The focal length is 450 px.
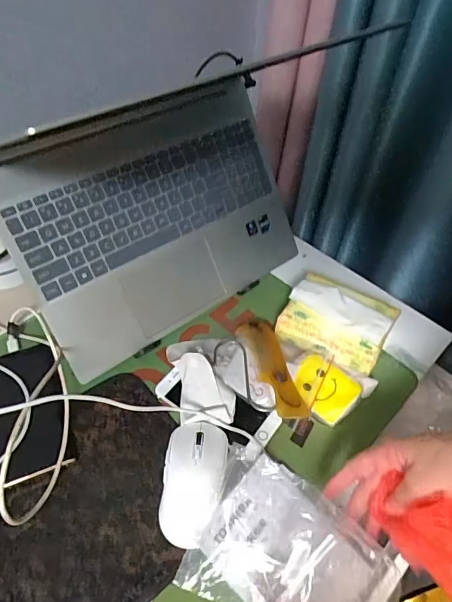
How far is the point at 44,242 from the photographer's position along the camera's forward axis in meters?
0.468

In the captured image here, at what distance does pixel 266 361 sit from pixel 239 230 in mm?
188

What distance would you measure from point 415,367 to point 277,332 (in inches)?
6.97

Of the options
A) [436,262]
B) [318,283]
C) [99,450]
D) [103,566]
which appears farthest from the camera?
[436,262]

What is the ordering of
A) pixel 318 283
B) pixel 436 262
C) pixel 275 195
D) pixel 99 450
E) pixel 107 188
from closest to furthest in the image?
pixel 99 450 → pixel 107 188 → pixel 318 283 → pixel 275 195 → pixel 436 262

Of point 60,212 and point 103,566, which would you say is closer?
point 103,566

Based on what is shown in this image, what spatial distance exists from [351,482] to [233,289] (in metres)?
0.294

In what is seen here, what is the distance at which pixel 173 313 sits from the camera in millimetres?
558

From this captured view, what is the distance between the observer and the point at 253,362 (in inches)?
20.50

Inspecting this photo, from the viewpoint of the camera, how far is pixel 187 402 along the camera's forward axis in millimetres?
488

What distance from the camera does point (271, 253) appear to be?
643 millimetres

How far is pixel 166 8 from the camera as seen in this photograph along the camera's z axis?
0.614 meters

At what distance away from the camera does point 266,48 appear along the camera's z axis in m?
0.769

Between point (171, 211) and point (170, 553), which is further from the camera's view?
point (171, 211)

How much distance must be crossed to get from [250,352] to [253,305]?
93 millimetres

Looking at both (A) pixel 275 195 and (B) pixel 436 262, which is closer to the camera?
(A) pixel 275 195

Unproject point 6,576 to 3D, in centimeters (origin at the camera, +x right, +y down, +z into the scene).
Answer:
(-18.5, 23.3, 37.9)

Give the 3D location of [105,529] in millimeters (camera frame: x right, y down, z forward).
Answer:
(-110, 209, 411)

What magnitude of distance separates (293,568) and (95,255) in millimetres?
357

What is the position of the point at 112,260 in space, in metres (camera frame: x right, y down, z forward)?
(-0.130, -0.046, 0.511)

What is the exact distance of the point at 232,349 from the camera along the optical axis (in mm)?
545

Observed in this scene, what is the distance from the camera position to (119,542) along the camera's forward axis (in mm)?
405

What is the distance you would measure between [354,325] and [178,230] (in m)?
0.239
